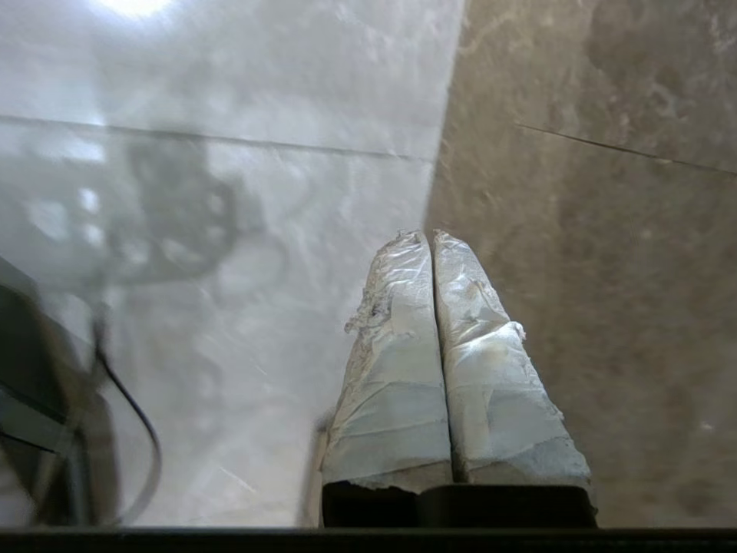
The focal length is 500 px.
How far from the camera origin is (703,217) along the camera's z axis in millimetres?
344

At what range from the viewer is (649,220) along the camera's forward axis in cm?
38.3

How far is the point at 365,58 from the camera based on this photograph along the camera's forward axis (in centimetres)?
55.1

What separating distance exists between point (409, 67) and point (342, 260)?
0.253 meters

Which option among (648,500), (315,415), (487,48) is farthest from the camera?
(315,415)

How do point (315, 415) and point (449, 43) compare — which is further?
point (315, 415)

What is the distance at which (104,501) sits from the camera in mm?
698

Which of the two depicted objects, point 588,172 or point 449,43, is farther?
point 449,43

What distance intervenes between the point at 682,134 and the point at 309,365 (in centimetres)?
54.5

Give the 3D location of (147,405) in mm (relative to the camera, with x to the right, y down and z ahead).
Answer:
(-291, 171, 661)

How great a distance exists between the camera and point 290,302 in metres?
0.667

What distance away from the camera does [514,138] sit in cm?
51.5

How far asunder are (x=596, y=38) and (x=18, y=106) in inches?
20.43

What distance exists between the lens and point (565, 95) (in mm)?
451

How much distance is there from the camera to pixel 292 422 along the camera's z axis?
76.4 centimetres

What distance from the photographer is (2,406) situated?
1.269 ft

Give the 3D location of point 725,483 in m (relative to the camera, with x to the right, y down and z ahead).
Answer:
(0.252, 0.146, 0.337)

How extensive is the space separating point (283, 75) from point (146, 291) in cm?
29.4

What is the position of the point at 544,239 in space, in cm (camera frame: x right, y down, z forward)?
(17.5, -3.7, 48.6)

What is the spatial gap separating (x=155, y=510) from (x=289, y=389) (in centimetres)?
27.1

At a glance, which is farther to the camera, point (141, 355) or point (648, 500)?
point (141, 355)

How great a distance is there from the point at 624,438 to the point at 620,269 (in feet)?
0.474

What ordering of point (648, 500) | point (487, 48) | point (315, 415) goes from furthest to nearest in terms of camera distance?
point (315, 415) > point (487, 48) > point (648, 500)
